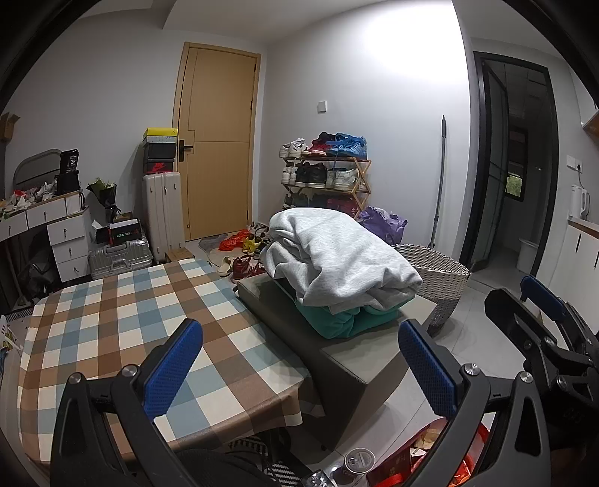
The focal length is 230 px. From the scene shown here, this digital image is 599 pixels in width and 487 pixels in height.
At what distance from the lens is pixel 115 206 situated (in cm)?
125.0

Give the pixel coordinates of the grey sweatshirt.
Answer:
(337, 257)

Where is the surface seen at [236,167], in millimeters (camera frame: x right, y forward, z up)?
(-615, 2003, 823)

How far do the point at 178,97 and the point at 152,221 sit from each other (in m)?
1.12

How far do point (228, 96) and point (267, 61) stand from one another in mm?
657

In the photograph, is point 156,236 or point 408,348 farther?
point 156,236

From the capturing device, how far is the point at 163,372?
2.54 inches

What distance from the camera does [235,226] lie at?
2175 millimetres

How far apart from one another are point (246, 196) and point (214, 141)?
0.64 m

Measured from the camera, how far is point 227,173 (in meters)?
1.95

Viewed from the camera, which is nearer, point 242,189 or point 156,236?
point 156,236

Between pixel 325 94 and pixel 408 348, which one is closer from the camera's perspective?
pixel 408 348

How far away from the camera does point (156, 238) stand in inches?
49.47

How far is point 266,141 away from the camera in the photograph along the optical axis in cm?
200.4

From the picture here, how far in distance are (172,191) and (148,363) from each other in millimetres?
1495

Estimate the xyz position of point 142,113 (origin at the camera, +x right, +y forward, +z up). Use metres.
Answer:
(-1.263, 1.228, 1.117)

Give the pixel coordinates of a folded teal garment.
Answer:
(339, 321)

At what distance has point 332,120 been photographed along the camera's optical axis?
1.47m

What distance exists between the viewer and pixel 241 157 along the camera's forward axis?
200.5 centimetres
